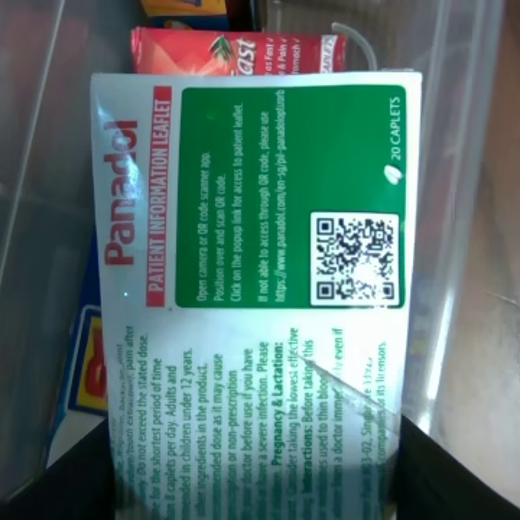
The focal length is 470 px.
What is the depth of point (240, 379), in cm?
6.9
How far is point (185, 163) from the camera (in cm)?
7.0
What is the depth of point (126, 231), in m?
0.070
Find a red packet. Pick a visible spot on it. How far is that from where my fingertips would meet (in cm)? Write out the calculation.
Where the fingertips would meet: pixel (240, 426), depth ≈ 9.5 cm
Red packet: pixel (198, 52), depth ≈ 17.2 cm
Forward = object depth - fingertip depth = 17.2 - 9.5 = 7.7 cm
Right of the fingertips ≈ -1.6 cm
Down from the fingertips ≈ -11.0 cm
Total distance = √(forward² + right² + down²) = √(7.7² + (-1.6)² + (-11.0)²) = 13.5 cm
